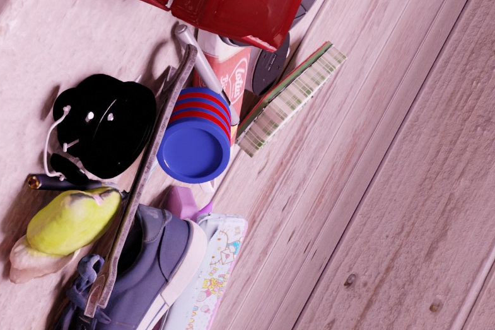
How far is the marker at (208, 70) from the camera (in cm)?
62.0
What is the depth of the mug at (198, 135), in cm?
61.5
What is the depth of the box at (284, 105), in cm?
86.1
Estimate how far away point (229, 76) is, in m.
0.674
